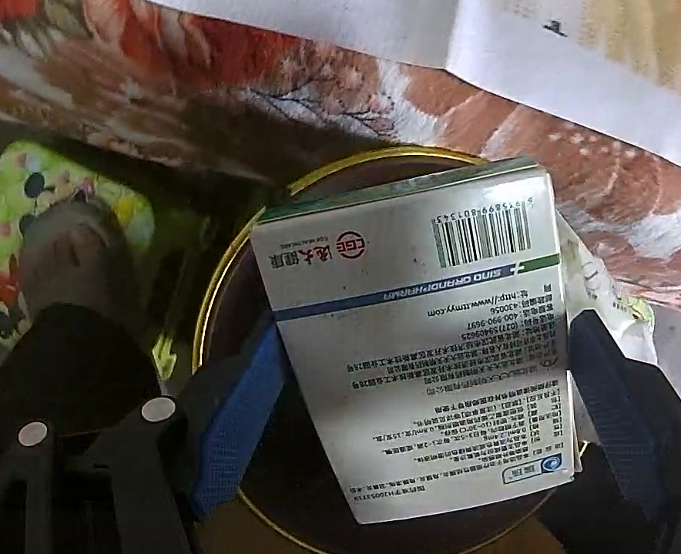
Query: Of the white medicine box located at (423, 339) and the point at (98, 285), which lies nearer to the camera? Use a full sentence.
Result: From the camera's viewpoint, the closer of the white medicine box located at (423, 339) and the point at (98, 285) is the white medicine box located at (423, 339).
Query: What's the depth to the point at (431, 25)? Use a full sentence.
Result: The point at (431, 25) sits 185 millimetres from the camera.
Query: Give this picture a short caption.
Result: Gripper around a white medicine box
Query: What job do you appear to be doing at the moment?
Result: Gripping a printed box
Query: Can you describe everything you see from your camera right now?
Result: A white box with Chinese text, a barcode and a blue and green stripe is between two blue-padded gripper jaws, above a dark round surface with a gold rim. Behind it is a fuzzy, reddish floral fabric with white sheets lying on top. On the left, a foot rests near a bright green item with cartoon characters on it.
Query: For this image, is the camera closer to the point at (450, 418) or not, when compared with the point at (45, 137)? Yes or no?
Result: yes
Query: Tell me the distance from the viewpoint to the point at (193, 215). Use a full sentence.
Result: The z-distance from the camera to the point at (193, 215) is 600 millimetres.
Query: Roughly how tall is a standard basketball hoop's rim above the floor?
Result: About 3 metres (10 feet)
